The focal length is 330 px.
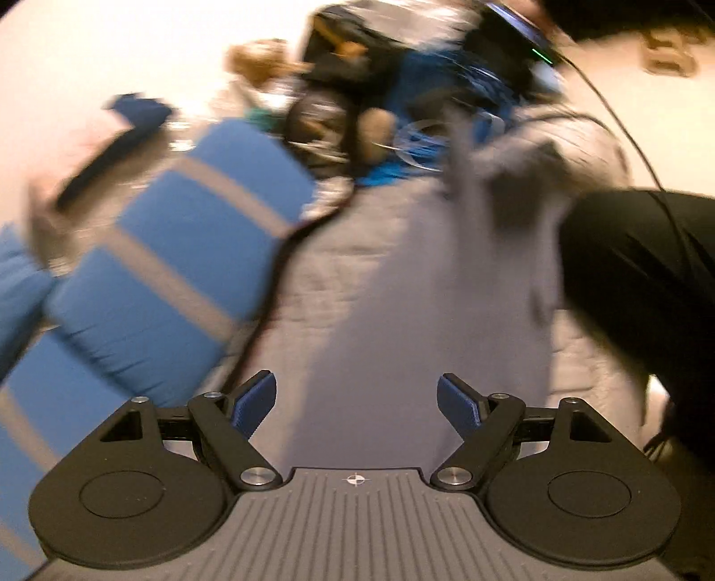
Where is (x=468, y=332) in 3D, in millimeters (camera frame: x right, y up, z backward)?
(103, -29, -291)

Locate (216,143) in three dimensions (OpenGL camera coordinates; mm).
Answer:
(-301, 339, -618)

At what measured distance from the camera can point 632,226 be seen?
0.18 meters

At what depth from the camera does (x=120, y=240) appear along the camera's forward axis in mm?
484

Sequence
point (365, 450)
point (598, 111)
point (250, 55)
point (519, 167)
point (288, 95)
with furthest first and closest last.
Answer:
point (250, 55)
point (288, 95)
point (598, 111)
point (519, 167)
point (365, 450)

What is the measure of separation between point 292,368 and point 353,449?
187 millimetres

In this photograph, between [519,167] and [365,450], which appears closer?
[365,450]

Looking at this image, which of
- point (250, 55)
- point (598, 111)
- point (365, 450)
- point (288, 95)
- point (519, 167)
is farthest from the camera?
point (250, 55)

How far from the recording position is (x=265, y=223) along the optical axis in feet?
2.06

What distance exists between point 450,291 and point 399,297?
5.6 centimetres

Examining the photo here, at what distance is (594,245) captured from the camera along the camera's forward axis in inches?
8.71

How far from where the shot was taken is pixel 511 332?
269 millimetres

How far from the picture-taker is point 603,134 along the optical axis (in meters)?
0.41

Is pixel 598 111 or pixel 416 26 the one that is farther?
pixel 416 26

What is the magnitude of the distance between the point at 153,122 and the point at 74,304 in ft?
1.42

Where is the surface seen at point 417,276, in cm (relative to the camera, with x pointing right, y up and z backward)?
(6.9, 2.6, -36.5)

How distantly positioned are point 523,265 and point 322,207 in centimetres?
44.9

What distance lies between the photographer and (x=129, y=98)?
559mm

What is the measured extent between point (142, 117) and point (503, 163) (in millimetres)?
729

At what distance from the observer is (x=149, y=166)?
2.019 feet

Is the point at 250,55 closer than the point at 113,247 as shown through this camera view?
No

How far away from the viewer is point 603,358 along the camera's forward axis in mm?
211

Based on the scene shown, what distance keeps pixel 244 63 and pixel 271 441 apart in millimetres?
1066
